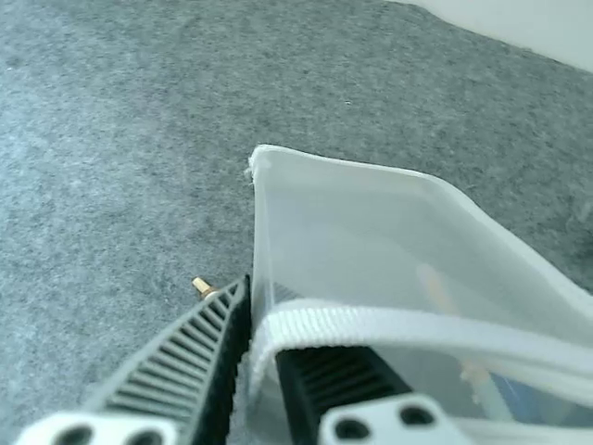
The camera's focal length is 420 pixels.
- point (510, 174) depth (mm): 280
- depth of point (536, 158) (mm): 286
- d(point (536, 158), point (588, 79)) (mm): 93
